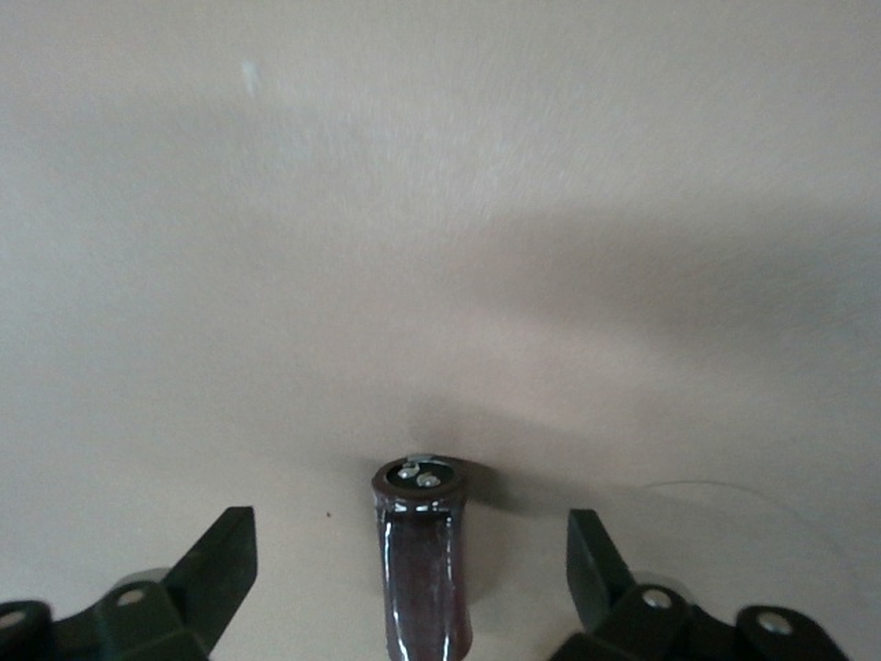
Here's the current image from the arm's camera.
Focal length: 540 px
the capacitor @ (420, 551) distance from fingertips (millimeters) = 10
